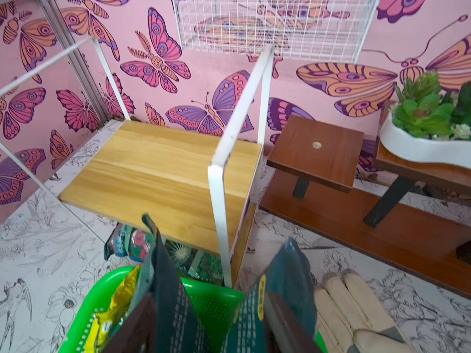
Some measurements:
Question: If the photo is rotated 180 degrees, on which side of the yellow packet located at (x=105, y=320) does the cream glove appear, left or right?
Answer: left

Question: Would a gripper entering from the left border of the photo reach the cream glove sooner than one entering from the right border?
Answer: no

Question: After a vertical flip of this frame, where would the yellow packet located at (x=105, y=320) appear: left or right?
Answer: left

